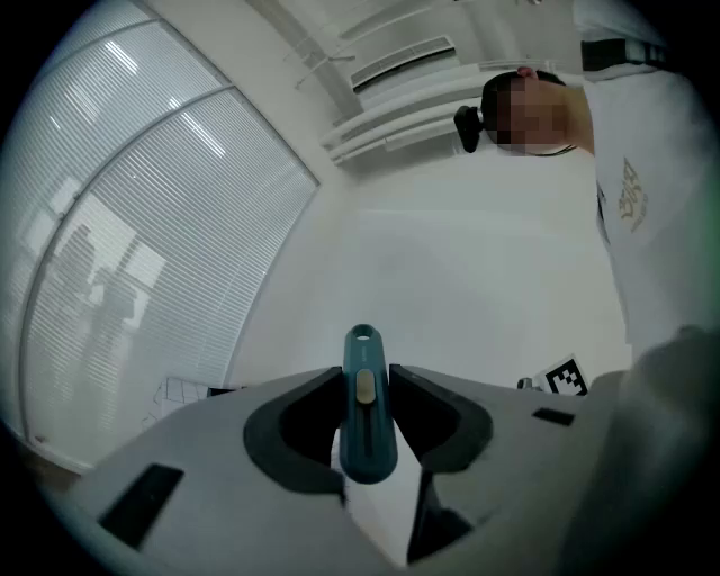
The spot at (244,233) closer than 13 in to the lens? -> no
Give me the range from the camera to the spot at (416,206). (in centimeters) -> 102.5 cm
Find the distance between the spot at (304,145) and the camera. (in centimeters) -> 112.2 cm
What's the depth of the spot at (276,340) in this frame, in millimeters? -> 957 mm
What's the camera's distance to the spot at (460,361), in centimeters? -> 51.8 cm
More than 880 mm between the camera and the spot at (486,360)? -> no
